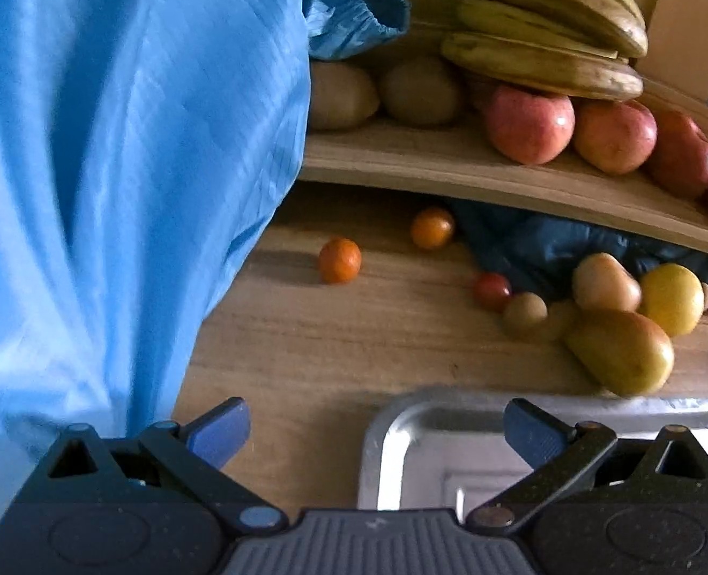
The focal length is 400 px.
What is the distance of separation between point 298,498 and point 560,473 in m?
0.192

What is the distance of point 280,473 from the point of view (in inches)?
8.96

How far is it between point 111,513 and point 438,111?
32.1cm

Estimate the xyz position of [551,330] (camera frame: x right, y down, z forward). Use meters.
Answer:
(0.148, 0.032, 0.272)

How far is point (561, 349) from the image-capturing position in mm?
275

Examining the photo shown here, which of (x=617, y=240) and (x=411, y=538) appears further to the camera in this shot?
(x=617, y=240)

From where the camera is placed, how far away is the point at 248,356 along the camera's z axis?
0.929 feet

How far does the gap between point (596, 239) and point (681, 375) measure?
0.510 feet

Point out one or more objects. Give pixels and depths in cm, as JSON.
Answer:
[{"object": "metal tray", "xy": [390, 432], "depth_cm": 22.5}]

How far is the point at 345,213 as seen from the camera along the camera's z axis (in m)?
0.374

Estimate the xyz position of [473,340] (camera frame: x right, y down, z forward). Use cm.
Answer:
(9.0, 4.0, 28.7)

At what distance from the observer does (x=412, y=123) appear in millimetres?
304

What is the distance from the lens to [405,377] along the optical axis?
0.271 m

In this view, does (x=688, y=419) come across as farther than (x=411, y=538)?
Yes

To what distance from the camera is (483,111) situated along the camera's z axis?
10.70 inches

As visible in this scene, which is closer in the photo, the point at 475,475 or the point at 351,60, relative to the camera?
the point at 475,475

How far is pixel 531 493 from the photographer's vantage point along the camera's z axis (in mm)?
62

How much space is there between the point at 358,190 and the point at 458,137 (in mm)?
130
